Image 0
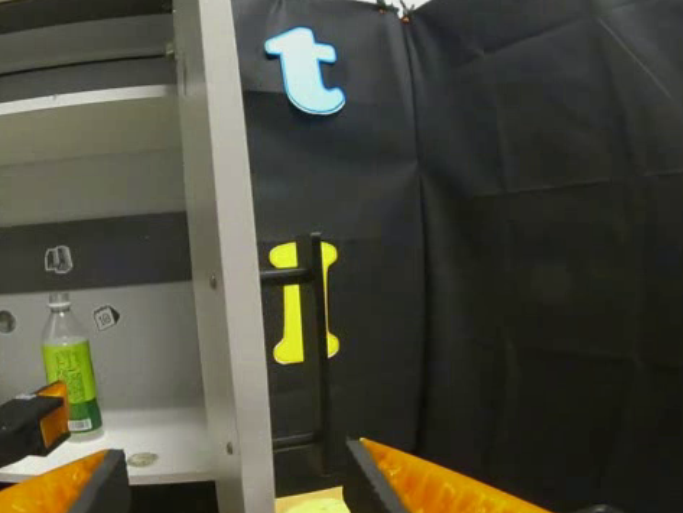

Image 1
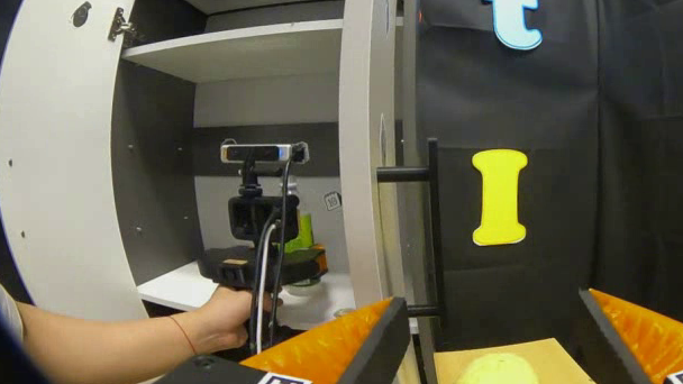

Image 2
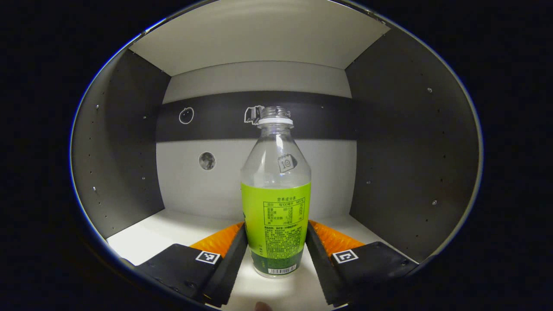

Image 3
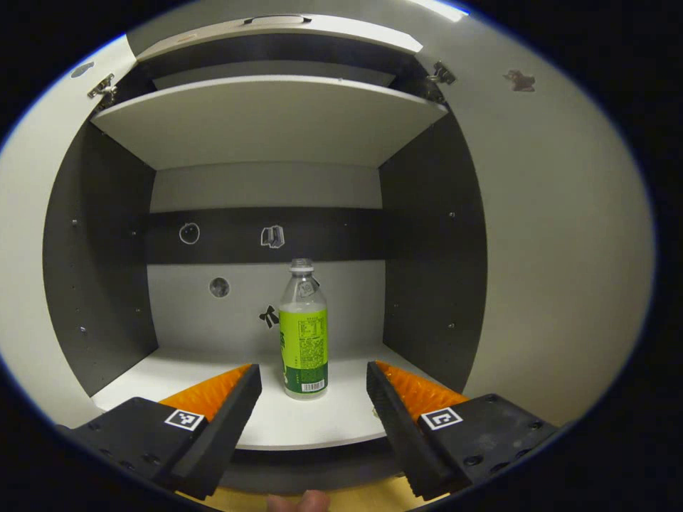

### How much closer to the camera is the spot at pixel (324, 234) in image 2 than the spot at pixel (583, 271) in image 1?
86.7cm

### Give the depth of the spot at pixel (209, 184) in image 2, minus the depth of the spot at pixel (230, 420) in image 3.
20.1cm

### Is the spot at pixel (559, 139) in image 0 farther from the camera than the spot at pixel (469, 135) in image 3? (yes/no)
yes

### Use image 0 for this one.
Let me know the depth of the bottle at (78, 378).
49.2cm

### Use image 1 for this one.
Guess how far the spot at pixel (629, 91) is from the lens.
74.3cm

